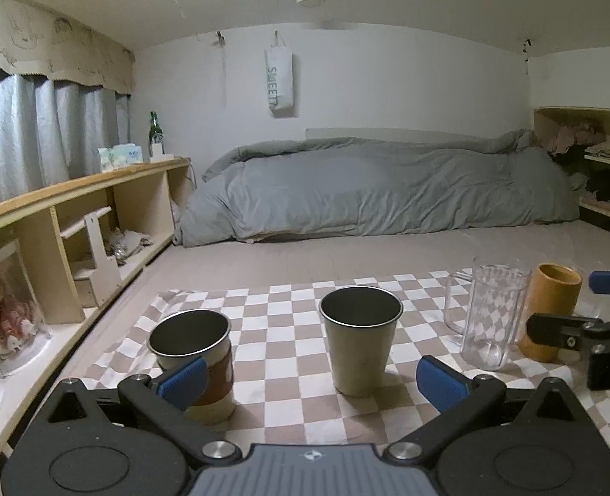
Operator: Of the two, the surface at (548, 149) and the surface at (308, 234), which one is farther back?
Robot: surface at (548, 149)
Operator: Of the two, the surface at (515, 330) and the surface at (336, 231), which one is farther back?
Robot: surface at (336, 231)
Operator: Of the two, the surface at (414, 242) and the surface at (487, 443), which one is farther back?
Robot: surface at (414, 242)
Operator: In this picture, how far from the camera is the surface at (399, 39)? I need it in metres. Just the number.
Robot: 1.32
